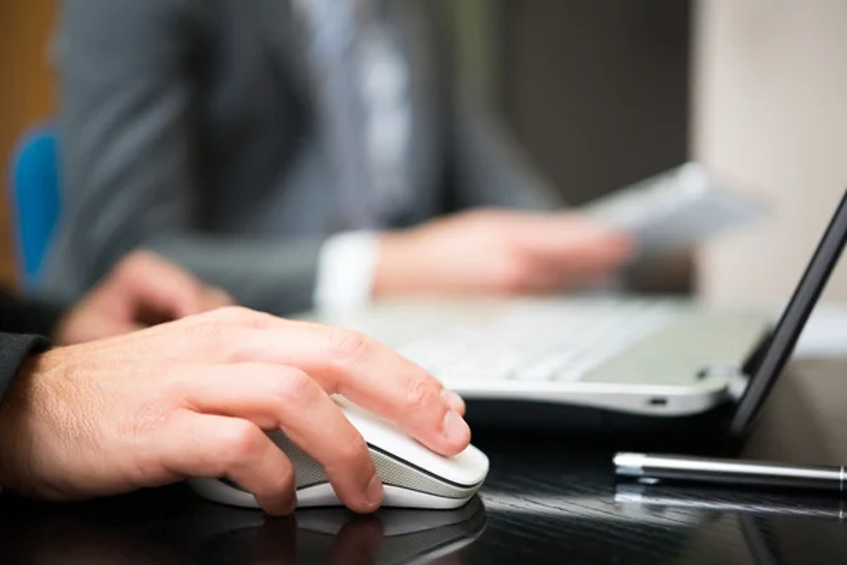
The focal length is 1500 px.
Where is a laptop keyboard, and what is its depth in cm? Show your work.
Position in the image: (539, 339)
Edges: (401, 353), (669, 317)
Size in pixels = √((669 − 401)² + (353 − 317)²) = 270 px
Real size ≈ 13.3 cm
Distance = focal length × real size ÷ size in pixels = 1500 × 13.3 ÷ 270 = 73.9 cm
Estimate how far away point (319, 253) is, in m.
1.157
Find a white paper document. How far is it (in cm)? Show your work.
Position in the image: (675, 209)
Edges: (582, 212), (763, 205)
Size in pixels = √((763 − 582)² + (212 − 205)²) = 181 px
Real size ≈ 12.3 cm
Distance = focal length × real size ÷ size in pixels = 1500 × 12.3 ÷ 181 = 101.9 cm
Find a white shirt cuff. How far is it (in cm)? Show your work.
Position in the image: (346, 270)
Edges: (329, 310), (363, 232)
Size in pixels = √((363 − 329)² + (310 − 232)²) = 85 px
Real size ≈ 6.5 cm
Distance = focal length × real size ÷ size in pixels = 1500 × 6.5 ÷ 85 = 114.7 cm
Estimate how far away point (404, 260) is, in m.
1.149
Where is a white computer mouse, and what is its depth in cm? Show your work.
Position in the image: (393, 468)
Edges: (189, 482), (486, 468)
Size in pixels = √((486 − 189)² + (482 − 468)²) = 297 px
Real size ≈ 11.2 cm
Distance = focal length × real size ÷ size in pixels = 1500 × 11.2 ÷ 297 = 56.6 cm
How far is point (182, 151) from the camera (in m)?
1.269
